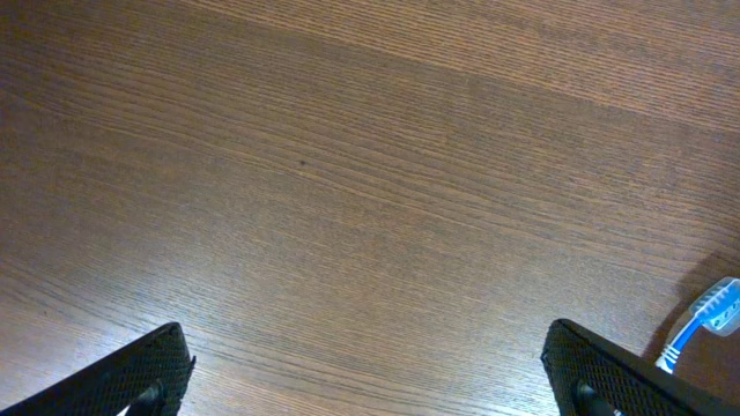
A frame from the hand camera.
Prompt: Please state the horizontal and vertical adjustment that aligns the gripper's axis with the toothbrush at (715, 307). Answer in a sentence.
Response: The gripper should go 232 millimeters right and 98 millimeters down.

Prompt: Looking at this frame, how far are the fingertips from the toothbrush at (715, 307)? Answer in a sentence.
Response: It measures 281 millimeters.

